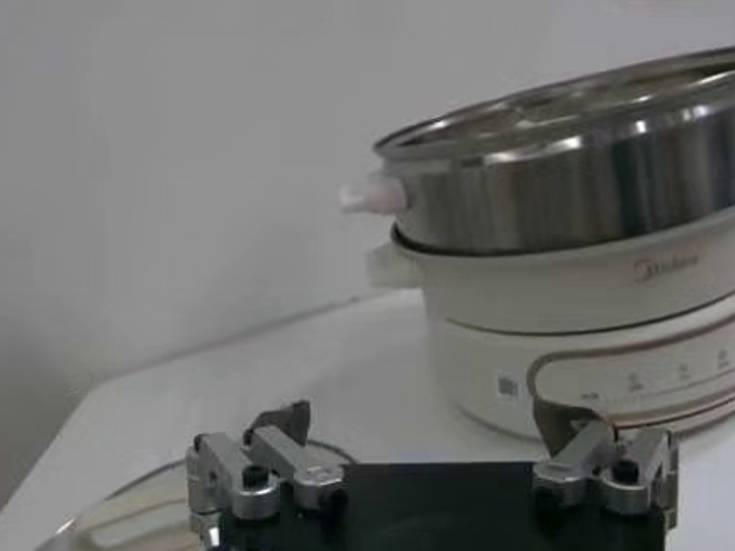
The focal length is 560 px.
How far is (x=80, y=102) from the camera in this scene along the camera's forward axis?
26.15 inches

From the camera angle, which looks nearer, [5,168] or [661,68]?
[661,68]

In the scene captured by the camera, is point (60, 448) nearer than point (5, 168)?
Yes

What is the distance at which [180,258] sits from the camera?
2.389 feet

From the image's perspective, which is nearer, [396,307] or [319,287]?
[396,307]

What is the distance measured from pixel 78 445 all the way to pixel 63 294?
8.93 inches

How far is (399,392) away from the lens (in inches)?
19.96

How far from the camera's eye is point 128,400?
65.2cm

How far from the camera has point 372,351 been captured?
60.3 centimetres

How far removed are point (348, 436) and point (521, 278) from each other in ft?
0.698

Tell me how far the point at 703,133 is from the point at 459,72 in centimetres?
45.4

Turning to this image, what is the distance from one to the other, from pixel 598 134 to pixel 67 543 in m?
0.468

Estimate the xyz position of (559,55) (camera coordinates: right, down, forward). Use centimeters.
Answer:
(24.5, -28.0, 70.5)

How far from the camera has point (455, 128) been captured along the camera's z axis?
535 mm

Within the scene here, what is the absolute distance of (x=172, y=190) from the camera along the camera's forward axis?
2.308 feet

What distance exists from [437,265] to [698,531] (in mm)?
213

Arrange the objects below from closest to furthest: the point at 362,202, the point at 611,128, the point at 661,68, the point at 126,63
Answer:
1. the point at 611,128
2. the point at 362,202
3. the point at 661,68
4. the point at 126,63

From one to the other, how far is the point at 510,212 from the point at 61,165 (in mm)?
581

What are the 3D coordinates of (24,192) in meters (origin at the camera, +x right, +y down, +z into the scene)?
(-0.410, -0.099, 0.685)

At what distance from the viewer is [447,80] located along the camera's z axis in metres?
0.700

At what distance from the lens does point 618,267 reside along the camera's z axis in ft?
1.021

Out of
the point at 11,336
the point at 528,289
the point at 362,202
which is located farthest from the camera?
the point at 11,336

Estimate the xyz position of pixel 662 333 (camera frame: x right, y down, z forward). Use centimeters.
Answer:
(17.5, 3.4, 32.3)
